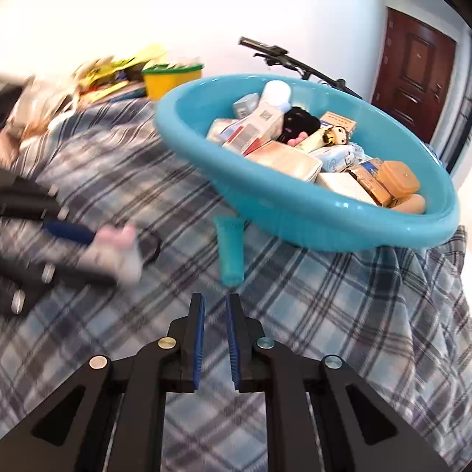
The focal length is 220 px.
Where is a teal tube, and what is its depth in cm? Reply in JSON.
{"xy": [229, 227], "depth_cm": 18.9}
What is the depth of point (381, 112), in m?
0.226
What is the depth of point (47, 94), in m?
0.362
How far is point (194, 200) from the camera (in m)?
0.233
